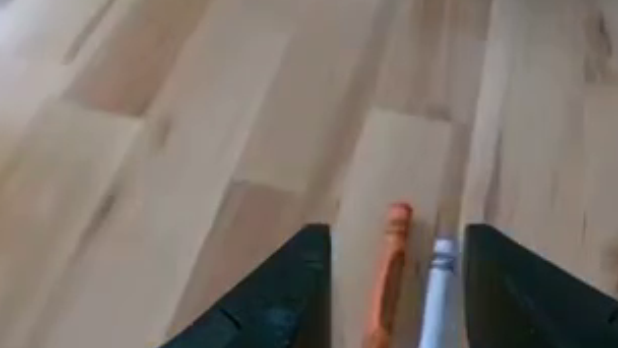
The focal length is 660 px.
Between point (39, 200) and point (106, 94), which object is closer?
point (39, 200)

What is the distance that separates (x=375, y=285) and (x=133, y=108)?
12.7cm

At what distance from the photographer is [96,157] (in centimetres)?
26.5

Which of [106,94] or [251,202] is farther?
[106,94]

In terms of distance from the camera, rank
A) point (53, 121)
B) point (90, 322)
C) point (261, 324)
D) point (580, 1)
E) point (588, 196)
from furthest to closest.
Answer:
1. point (580, 1)
2. point (53, 121)
3. point (588, 196)
4. point (90, 322)
5. point (261, 324)

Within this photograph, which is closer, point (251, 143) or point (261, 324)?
point (261, 324)

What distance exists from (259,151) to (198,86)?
4.5cm

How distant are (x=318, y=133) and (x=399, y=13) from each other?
82mm

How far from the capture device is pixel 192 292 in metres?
0.231

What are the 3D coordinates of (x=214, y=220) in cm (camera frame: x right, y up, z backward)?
(-3.5, -1.7, -24.7)

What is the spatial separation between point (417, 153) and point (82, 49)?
0.157 m

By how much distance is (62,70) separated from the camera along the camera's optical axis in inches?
11.48

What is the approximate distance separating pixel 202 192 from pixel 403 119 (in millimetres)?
87

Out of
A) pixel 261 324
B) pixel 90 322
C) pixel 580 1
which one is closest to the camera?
pixel 261 324

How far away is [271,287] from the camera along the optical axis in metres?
0.080

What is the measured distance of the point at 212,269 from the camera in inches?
9.28

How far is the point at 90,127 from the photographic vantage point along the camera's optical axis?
273 mm

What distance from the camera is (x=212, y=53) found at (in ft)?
0.969

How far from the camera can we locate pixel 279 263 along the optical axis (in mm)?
87

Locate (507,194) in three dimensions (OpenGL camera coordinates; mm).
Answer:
(77, -8, -251)

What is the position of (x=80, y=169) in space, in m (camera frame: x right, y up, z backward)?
(-0.088, 0.002, -0.261)

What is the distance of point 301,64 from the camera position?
0.291 metres

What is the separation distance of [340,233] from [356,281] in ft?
0.066
